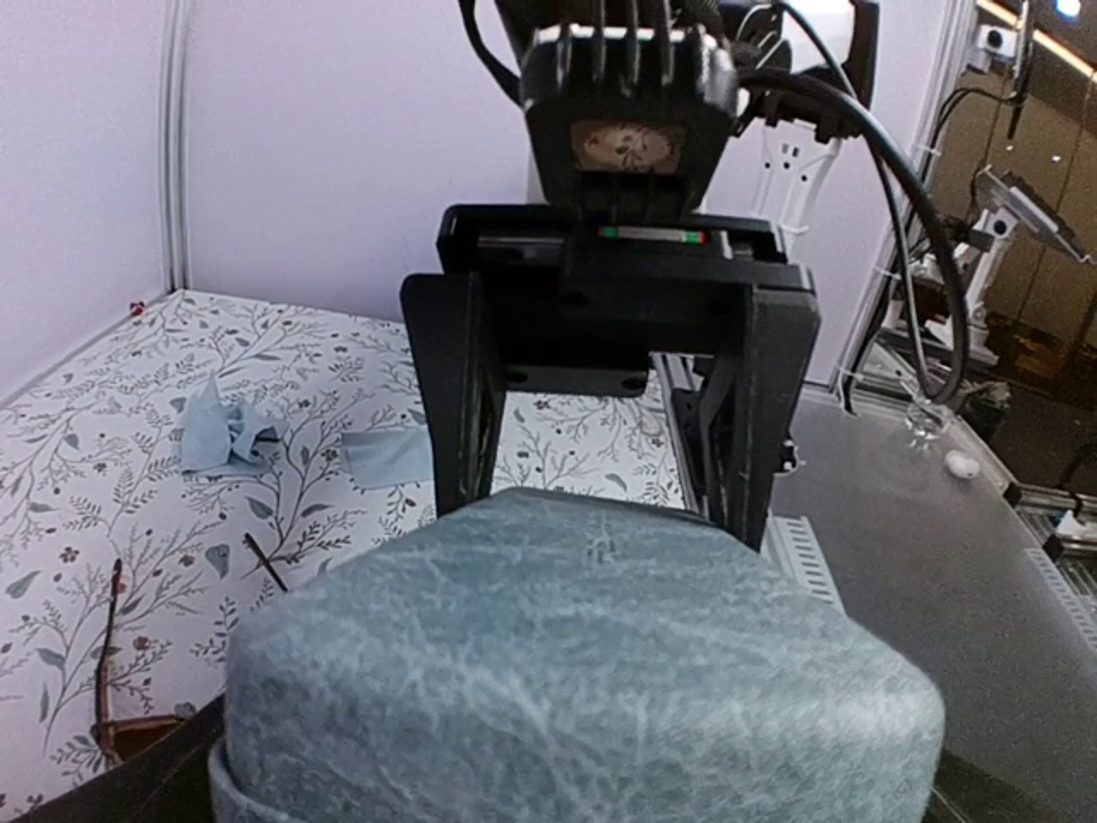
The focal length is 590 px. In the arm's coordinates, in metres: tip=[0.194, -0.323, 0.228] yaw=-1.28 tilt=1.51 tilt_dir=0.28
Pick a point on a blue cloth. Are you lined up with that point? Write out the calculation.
Blue cloth: pixel (386, 458)
Where the gripper would land if lowered straight down: (545, 698)
Error right in the image ~ -0.107 m
Error up in the image ~ 0.360 m
Image right, in the arm's axes = (cos(yaw), sin(yaw)) = (cos(-1.28), sin(-1.28)) = (0.287, -0.958)
Image up, in the arm's axes = (-sin(yaw), cos(yaw)) = (0.958, 0.287)
Move = error right * image right + error up * image up = -0.107 * (0.287, -0.958) + 0.360 * (0.958, 0.287) = (0.314, 0.206) m
New position = tip + move = (0.194, -0.323) + (0.314, 0.206) = (0.508, -0.117) m
Distance to move = sqrt(0.314**2 + 0.206**2) = 0.376 m
Lined up (within 0.02 m)? 0.376 >= 0.02, so no
